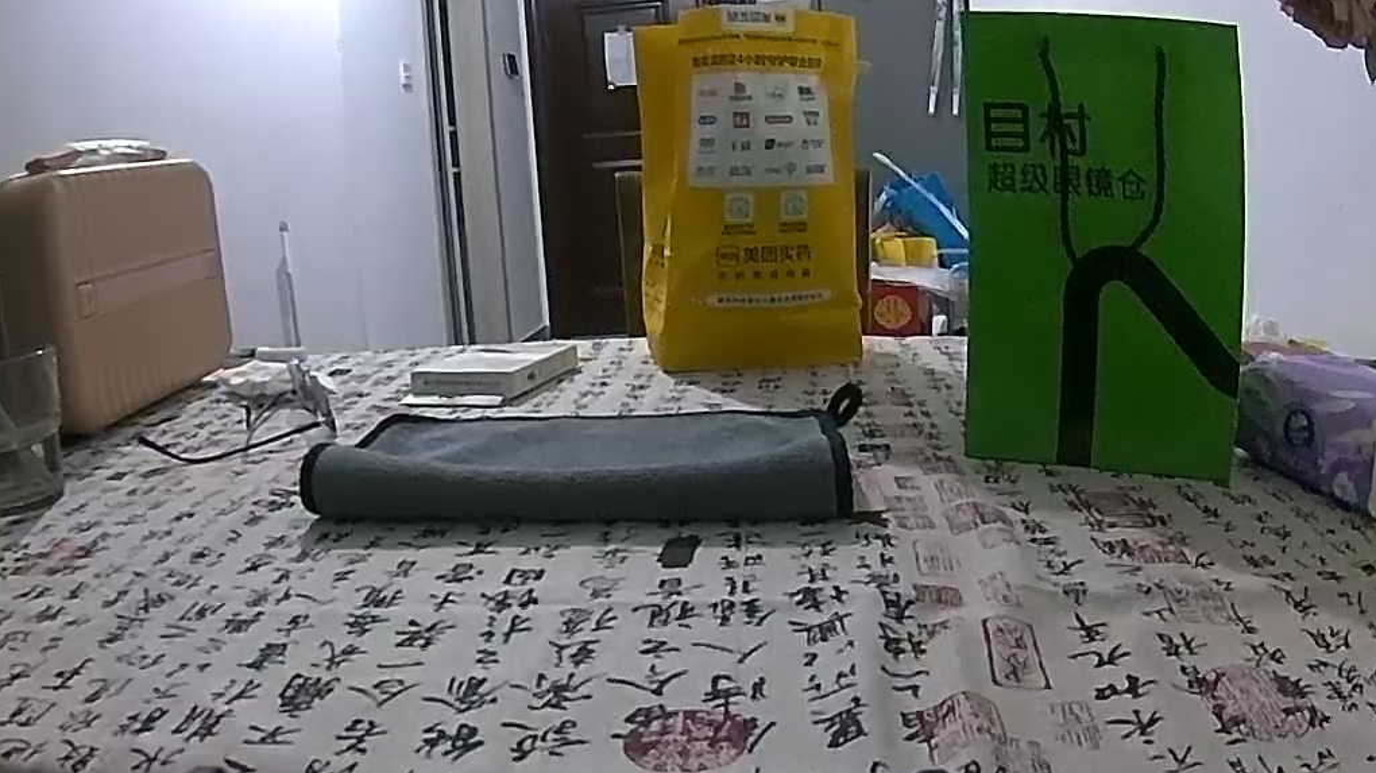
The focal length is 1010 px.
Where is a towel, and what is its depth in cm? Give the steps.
Position in the image: (586, 466)
Endpoints: (299, 487), (848, 452)
Size in the image = √((848 - 299)² + (487 - 452)²) = 550 px
True size ≈ 29.0 cm
Depth = focal length × true size / size in the image = 1010 × 29.0 / 550 = 53.3 cm
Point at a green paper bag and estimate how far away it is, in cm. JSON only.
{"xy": [1098, 256], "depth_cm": 50.3}
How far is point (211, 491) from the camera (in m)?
0.618
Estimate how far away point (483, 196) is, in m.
4.410
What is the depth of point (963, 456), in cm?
57.8
